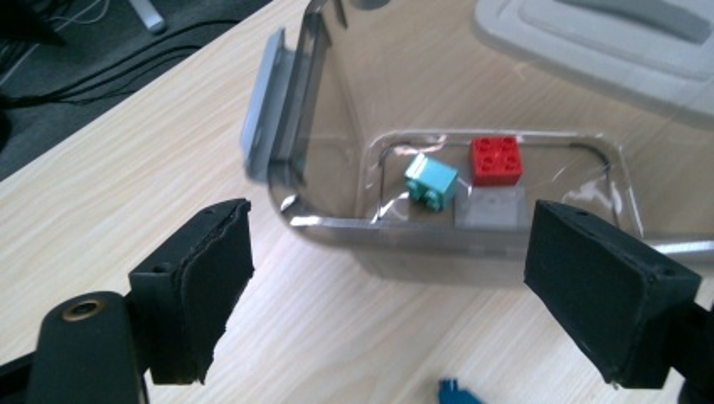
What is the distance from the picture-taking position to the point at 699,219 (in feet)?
0.817

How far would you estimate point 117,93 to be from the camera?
4.229 feet

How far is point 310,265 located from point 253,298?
47 millimetres

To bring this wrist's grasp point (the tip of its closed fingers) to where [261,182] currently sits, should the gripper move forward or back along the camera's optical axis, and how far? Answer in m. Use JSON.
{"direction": "forward", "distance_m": 0.061}

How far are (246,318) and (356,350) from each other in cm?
8.1

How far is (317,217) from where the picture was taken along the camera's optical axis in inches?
5.61

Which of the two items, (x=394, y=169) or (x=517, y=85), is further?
(x=517, y=85)

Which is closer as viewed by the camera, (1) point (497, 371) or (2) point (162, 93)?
(1) point (497, 371)

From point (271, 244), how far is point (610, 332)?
24.1cm

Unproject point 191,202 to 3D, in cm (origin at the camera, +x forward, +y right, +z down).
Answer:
(30.8, -14.0, 0.0)

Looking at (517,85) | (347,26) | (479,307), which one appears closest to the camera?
(347,26)

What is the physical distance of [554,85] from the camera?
31.4 centimetres

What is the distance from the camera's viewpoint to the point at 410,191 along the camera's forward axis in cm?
26.7

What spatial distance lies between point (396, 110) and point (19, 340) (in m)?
0.347

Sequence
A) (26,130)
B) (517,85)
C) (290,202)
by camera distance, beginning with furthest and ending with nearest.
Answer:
1. (26,130)
2. (517,85)
3. (290,202)

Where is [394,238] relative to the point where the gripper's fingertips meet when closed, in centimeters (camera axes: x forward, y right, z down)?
(2.3, 0.5, 0.6)

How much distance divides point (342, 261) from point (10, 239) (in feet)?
0.968

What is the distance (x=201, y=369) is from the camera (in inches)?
2.72

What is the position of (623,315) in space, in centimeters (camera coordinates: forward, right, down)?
(6.5, 4.8, 2.0)

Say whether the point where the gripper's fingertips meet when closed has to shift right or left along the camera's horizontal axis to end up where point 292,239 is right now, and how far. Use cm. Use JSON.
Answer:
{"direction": "left", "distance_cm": 5.9}

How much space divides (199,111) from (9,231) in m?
0.195

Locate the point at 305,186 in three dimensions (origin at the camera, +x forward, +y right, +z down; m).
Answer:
(0.166, -0.023, -0.007)

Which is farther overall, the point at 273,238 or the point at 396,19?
the point at 273,238

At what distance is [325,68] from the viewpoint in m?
0.206

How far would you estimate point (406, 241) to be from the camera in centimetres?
13.6

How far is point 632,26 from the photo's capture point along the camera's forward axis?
0.315 meters

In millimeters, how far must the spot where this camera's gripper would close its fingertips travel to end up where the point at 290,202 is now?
50
